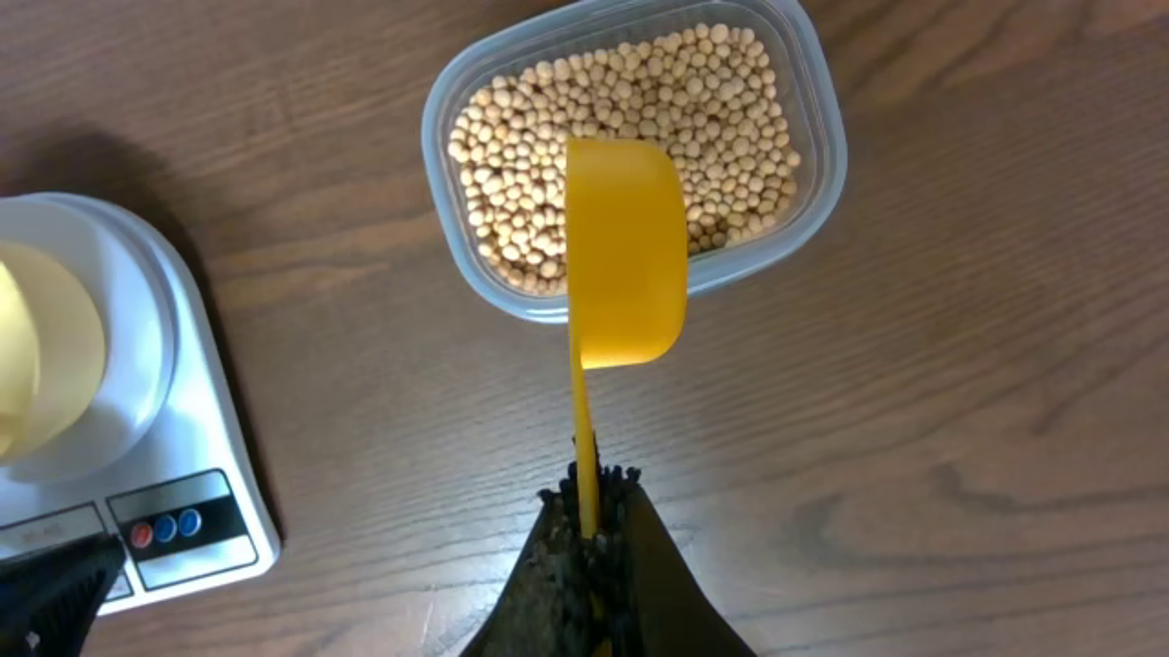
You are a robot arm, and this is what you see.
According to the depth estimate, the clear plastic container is 23.1 centimetres from the camera.
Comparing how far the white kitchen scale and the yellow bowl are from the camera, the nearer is the yellow bowl.
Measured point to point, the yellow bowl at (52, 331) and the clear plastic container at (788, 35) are 32.4 centimetres apart.
